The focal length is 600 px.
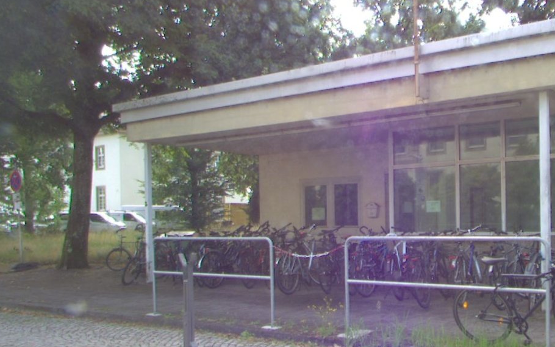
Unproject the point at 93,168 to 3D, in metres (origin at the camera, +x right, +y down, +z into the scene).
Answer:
(-5.16, -0.11, 18.30)

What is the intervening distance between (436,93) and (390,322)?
134 inches

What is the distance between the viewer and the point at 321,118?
34.0ft

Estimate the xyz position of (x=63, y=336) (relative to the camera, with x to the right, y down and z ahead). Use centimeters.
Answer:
(-293, 220, 879)

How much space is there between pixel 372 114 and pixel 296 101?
1483mm

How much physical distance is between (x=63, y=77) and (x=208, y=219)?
29.5m

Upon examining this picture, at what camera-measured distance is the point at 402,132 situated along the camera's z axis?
11624 mm

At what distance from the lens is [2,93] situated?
17.1m

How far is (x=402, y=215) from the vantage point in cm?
1159

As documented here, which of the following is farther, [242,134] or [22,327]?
[242,134]

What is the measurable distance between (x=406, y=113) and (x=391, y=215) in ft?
8.33

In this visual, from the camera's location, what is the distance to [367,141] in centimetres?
1362

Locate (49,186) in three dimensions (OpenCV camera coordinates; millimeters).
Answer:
(-13553, 854, 39059)

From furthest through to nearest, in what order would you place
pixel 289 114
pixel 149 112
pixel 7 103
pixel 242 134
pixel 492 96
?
pixel 7 103 → pixel 149 112 → pixel 242 134 → pixel 289 114 → pixel 492 96

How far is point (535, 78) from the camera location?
7.83 metres

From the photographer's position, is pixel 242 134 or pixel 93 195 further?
pixel 93 195

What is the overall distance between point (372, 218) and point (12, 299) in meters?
7.61

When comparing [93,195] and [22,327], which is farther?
[93,195]

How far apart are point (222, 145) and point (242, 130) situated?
111 inches

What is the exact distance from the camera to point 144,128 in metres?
13.6

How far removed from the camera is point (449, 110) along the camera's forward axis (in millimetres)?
9337

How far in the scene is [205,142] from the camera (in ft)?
43.8

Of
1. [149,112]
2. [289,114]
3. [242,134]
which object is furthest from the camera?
[149,112]
